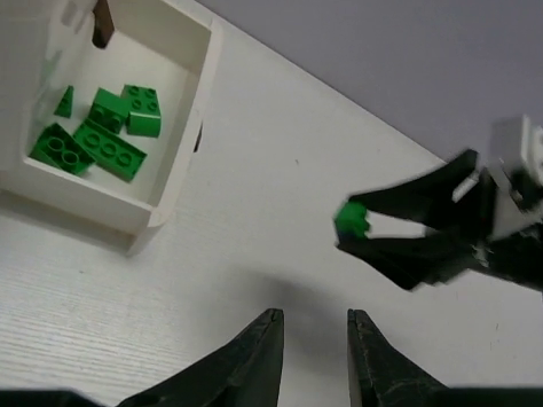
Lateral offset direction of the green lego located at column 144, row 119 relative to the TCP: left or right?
left

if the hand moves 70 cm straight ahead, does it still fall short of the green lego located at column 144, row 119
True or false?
false

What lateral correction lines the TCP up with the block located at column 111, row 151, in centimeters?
left: 21.2 cm

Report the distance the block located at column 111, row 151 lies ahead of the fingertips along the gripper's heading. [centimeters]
roughly 28.3 cm

